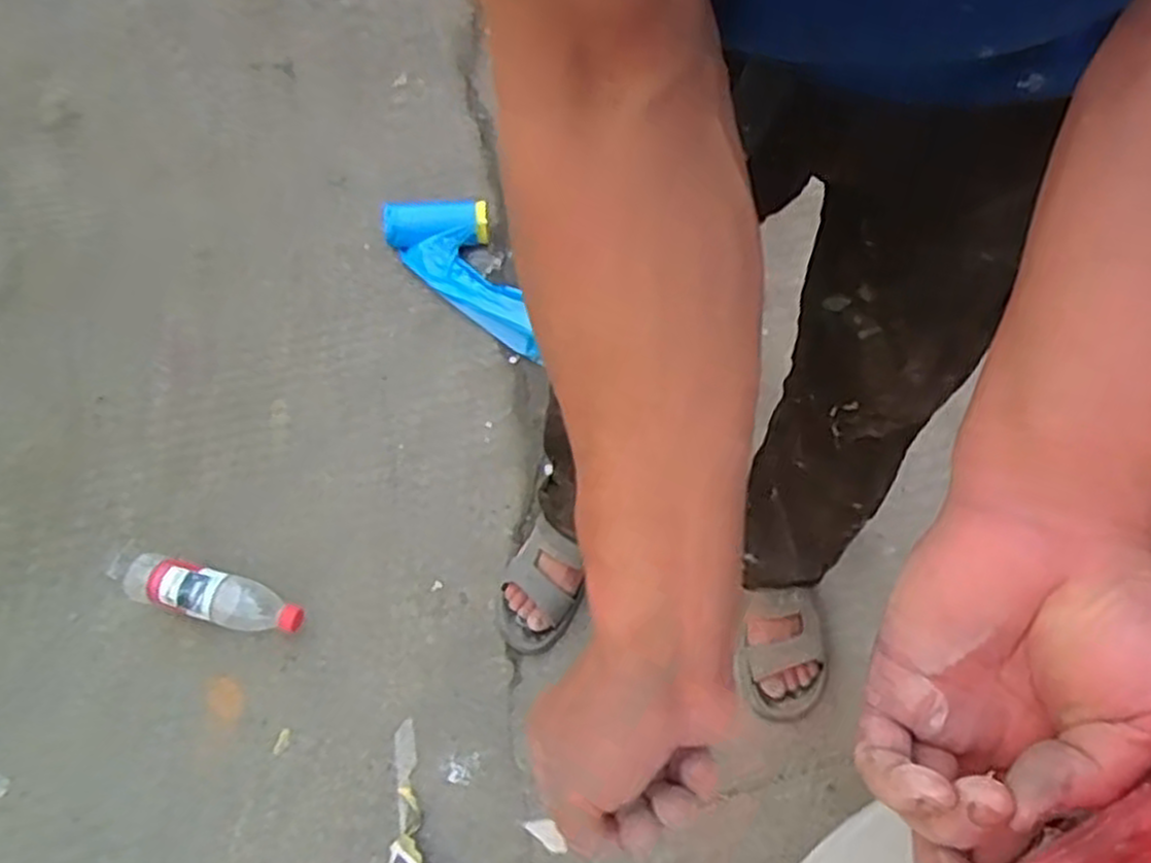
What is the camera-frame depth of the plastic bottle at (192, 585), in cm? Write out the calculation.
Edge pixels: (110, 564), (304, 621)
Actual size across the line of sight ≈ 25.8 cm
Size in the image = √((304 - 110)² + (621 - 564)²) = 202 px
Focal length ≈ 820 px
Distance = focal length × actual size / size in the image = 820 × 25.8 / 202 = 104.7 cm
